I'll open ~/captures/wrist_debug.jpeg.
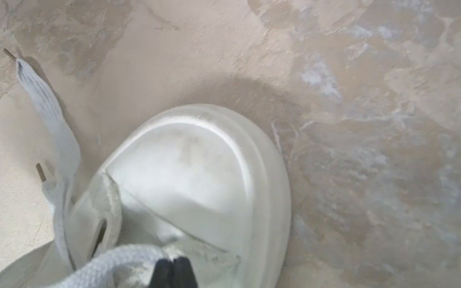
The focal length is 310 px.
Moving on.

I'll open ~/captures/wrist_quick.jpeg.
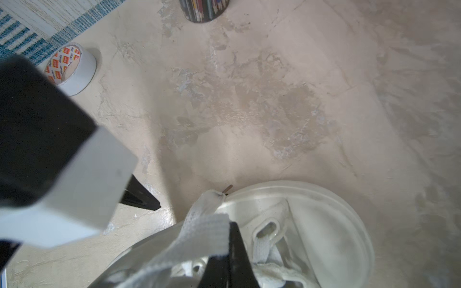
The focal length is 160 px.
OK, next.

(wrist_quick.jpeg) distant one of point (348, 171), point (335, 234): point (348, 171)
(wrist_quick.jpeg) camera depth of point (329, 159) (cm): 17.5
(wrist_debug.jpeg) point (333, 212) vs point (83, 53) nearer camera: point (333, 212)
